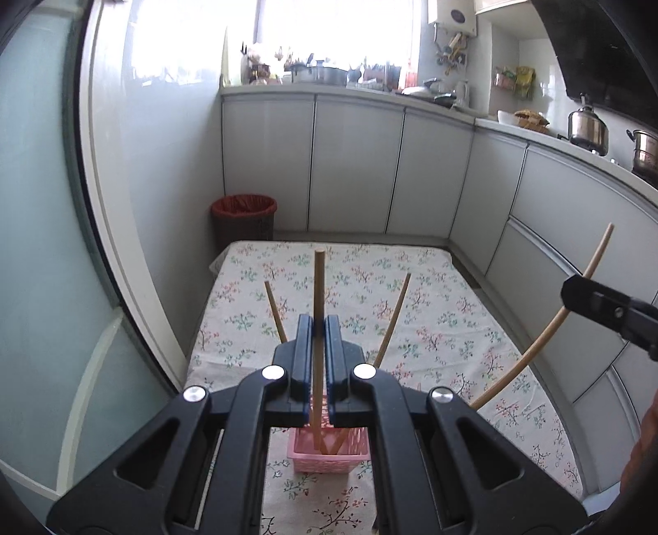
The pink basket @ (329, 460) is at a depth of 16.9 cm.
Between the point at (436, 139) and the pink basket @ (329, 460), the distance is 124.2 cm.
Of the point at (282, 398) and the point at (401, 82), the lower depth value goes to the point at (282, 398).
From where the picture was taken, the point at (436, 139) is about 100.4 cm away.
